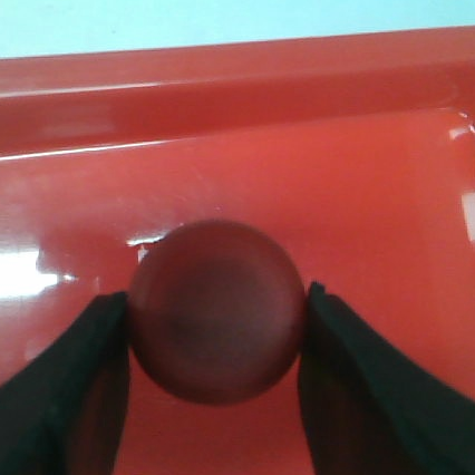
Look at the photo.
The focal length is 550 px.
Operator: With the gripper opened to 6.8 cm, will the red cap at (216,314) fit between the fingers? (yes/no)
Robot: Yes
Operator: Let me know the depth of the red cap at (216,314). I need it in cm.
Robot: 11.2
